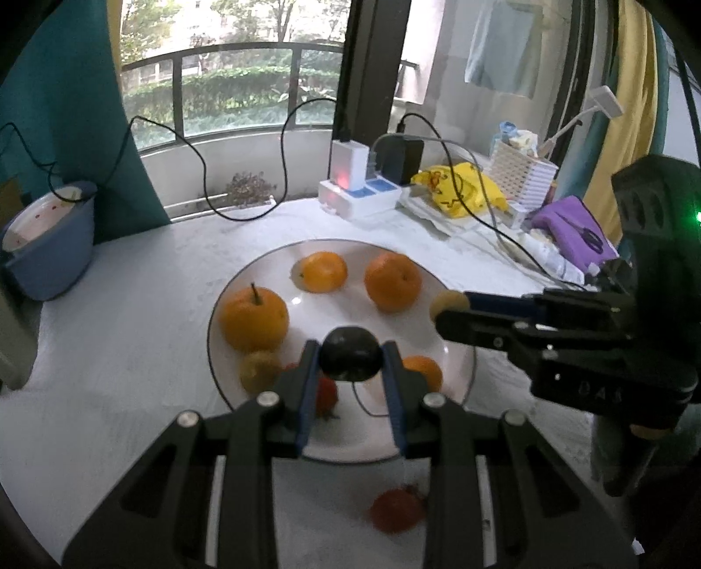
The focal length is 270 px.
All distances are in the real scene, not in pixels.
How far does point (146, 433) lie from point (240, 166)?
172.1cm

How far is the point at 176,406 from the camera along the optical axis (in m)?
0.13

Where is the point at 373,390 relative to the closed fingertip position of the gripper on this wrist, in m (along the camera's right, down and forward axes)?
(0.016, 0.034, 0.031)

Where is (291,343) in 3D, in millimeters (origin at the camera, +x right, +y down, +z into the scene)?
(-39, 42, 178)

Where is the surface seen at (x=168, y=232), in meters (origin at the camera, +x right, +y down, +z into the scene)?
(-0.210, -0.059, 0.258)

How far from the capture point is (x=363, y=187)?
0.33 m

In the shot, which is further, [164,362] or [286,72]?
[286,72]

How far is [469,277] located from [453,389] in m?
0.15

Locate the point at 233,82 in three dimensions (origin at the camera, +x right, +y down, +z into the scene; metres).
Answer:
(-0.722, -1.267, 1.227)

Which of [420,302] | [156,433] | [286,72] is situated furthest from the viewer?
[286,72]

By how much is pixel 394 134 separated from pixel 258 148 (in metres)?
1.51

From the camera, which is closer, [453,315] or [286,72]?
[453,315]

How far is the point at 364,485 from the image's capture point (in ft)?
0.39

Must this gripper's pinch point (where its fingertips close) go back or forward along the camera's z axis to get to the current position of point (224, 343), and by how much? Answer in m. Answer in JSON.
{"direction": "forward", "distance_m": 0.020}

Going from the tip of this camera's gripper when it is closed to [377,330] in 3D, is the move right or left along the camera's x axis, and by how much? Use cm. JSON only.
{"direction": "right", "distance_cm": 2.2}

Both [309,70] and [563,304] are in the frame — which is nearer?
[563,304]

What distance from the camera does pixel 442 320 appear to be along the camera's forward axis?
13.7 cm

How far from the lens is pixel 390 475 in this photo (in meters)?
0.12

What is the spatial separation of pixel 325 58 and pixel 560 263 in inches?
75.64

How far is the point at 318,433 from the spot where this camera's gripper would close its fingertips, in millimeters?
51

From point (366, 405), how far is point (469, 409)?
7.4cm

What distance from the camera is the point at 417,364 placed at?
144 mm

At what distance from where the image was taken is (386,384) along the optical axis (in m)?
0.10

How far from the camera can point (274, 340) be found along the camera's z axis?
15.6cm

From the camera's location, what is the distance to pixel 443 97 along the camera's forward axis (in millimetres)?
1608

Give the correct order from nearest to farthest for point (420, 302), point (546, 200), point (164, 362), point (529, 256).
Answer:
point (164, 362) → point (420, 302) → point (529, 256) → point (546, 200)

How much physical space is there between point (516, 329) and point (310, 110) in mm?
2069
